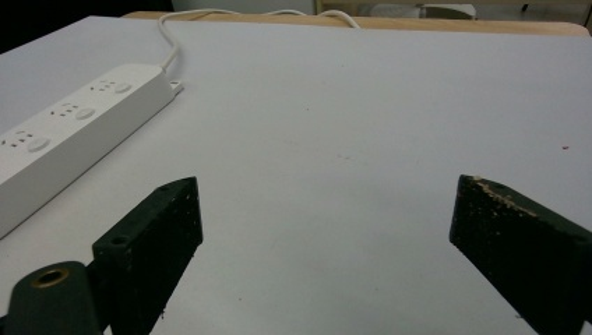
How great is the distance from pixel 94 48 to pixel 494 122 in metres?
0.528

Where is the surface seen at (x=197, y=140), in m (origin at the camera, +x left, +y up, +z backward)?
(0.082, 0.022, -0.253)

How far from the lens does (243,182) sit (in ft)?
0.690

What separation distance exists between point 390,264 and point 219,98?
22.2cm

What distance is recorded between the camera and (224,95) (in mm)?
301

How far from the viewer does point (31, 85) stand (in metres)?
0.378

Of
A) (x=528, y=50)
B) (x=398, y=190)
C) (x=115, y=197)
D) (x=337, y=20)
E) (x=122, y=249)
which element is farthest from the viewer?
(x=337, y=20)

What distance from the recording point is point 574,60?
0.269m

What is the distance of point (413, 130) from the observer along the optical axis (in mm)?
228

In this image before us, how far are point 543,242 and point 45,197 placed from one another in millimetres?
278

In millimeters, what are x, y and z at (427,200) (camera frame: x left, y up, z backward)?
(-79, -20, -181)

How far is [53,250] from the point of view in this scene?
18.7cm

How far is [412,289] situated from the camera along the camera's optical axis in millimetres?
145

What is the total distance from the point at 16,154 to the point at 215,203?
0.152 metres

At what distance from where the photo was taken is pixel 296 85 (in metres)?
0.297

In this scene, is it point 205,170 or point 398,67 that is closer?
point 205,170

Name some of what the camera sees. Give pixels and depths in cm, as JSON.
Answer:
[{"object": "power strip", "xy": [71, 133], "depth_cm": 22.8}]

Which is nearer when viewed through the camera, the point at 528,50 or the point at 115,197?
the point at 115,197
